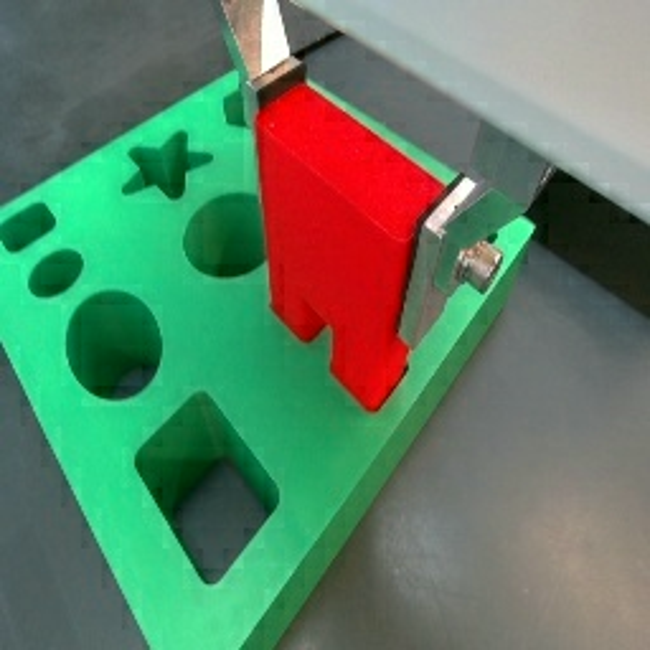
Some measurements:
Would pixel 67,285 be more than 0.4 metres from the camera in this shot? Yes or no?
no
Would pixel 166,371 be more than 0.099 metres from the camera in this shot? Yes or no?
yes
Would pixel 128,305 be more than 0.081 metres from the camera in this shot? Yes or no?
yes
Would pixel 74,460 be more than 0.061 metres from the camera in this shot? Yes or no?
yes
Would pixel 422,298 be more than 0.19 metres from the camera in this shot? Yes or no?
no
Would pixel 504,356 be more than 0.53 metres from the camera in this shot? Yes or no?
no
